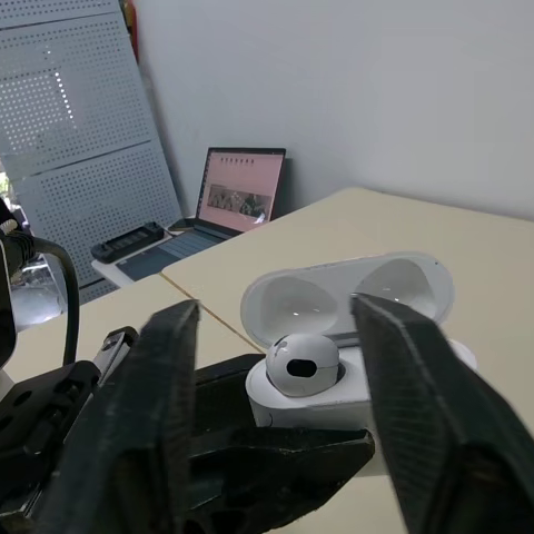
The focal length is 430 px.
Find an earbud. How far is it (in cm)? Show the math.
Pixel: (302, 361)
Edges: (266, 365), (338, 365)
Size in pixels = 338 − 266 = 72 px
Real size ≈ 1.8 cm
Distance = focal length × real size / size in pixels = 430 × 1.8 / 72 = 10.8 cm
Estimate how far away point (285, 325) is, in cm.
12.1
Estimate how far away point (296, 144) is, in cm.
90.2
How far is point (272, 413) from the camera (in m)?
0.106
